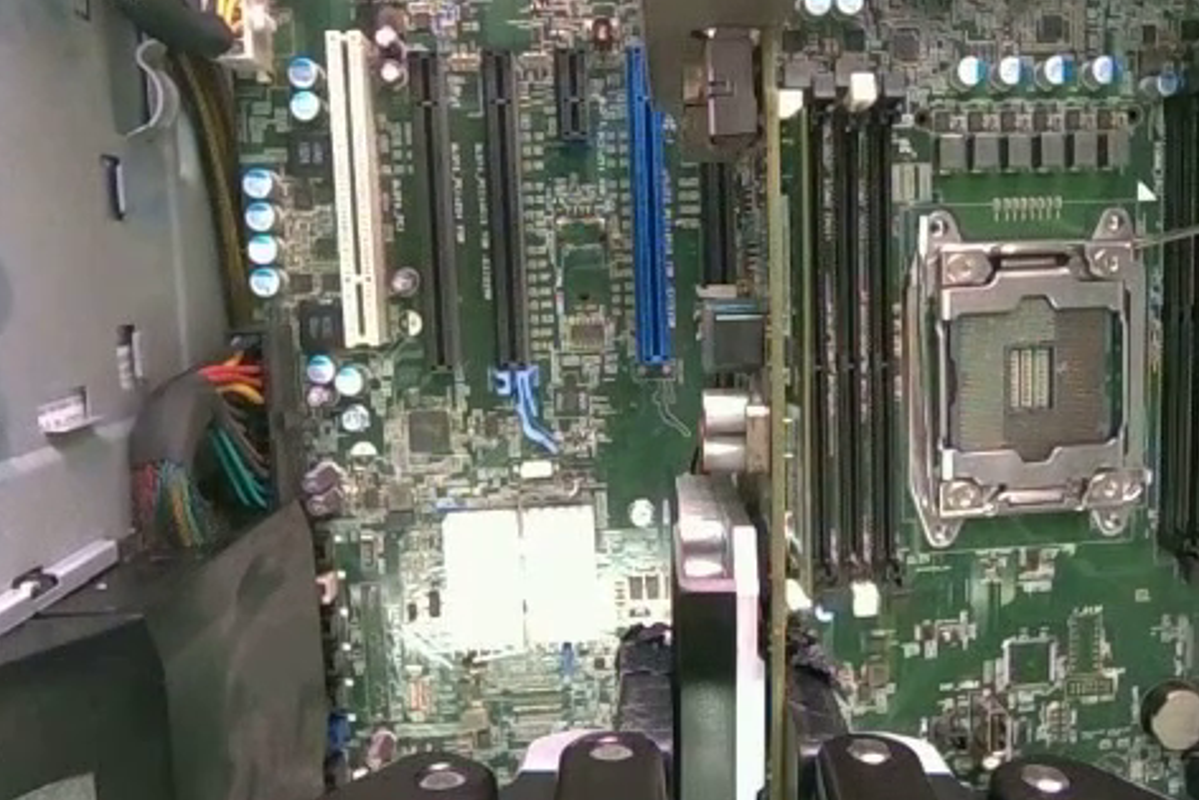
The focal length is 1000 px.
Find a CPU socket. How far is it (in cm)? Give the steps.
Location: (1022, 344)
Edge pixels: (1023, 243), (1027, 512)
Apparent span = sqrt((1027 - 1023)**2 + (512 - 243)**2) = 269 px
Real span ~ 8.3 cm
Distance = focal length * real span / apparent span = 1000 * 8.3 / 269 = 30.9 cm
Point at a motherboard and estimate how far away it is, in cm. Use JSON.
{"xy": [499, 273], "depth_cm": 28.8}
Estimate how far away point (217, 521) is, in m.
0.238
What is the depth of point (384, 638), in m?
0.299
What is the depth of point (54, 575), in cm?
18.7
